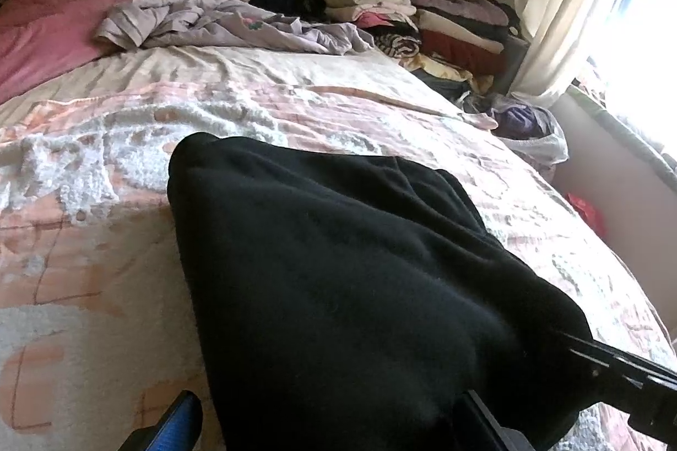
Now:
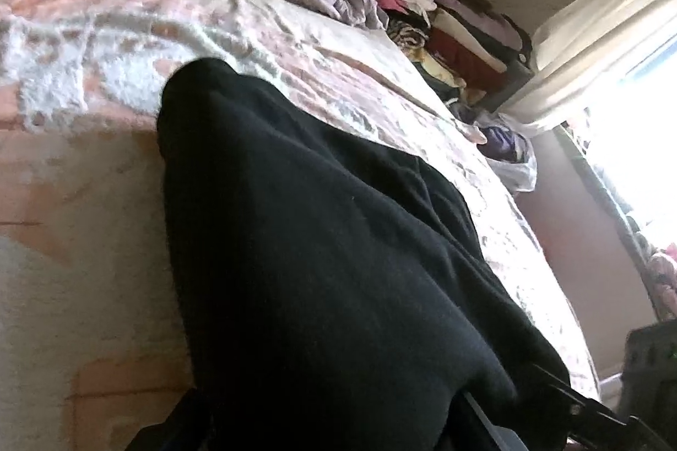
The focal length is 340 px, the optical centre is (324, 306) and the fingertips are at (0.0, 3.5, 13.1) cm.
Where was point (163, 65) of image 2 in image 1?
[172, 147]
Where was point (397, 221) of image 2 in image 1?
[354, 222]
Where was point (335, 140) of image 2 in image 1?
[314, 167]
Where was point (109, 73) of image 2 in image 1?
[128, 166]
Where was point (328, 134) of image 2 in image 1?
[307, 164]
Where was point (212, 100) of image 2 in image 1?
[188, 173]
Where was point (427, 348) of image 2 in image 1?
[402, 339]
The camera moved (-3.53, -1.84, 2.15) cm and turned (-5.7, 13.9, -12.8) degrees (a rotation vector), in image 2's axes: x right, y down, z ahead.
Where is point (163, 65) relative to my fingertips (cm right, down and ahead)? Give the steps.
Same point in image 1: (172, 147)
Lens distortion: too large to triangulate
Depth by eye ≈ 18.6 cm
Right of the camera ≈ -12.1 cm
Down from the camera ≈ -18.1 cm
Offset = (right, down, depth) − fingertips = (-12.1, -18.1, 18.6) − (0.0, 3.5, 13.1) = (-12.1, -21.6, 5.5) cm
Would the fingertips close on that exact spot? no
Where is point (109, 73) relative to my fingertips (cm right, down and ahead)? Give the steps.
Same point in image 1: (128, 166)
Lens distortion: too large to triangulate
Depth by eye ≈ 15.3 cm
Right of the camera ≈ -14.4 cm
Down from the camera ≈ -15.7 cm
Offset = (right, down, depth) − fingertips = (-14.4, -15.7, 15.3) − (0.0, 3.5, 13.1) = (-14.4, -19.2, 2.2) cm
Would the fingertips close on that exact spot? no
